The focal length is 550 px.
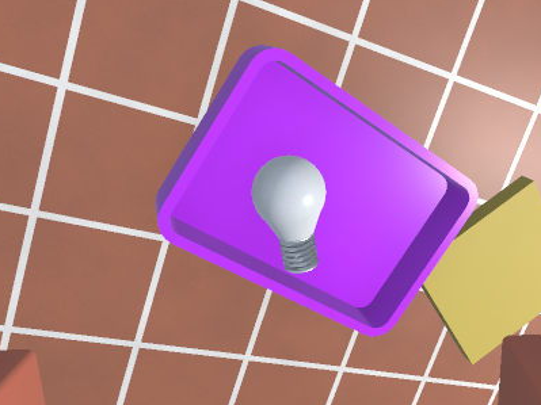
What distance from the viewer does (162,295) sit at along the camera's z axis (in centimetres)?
22.3

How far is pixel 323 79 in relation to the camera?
0.19 m

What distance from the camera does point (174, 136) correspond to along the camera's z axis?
20.4cm

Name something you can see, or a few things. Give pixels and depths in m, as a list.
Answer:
- tile (499, 270): 0.247 m
- tray (365, 203): 0.227 m
- bulb (290, 207): 0.190 m

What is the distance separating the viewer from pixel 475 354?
260 millimetres

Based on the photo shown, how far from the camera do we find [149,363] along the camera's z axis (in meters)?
0.23

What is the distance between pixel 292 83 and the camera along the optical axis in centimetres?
20.4

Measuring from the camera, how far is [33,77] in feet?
0.62

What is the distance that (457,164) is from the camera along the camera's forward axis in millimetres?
234
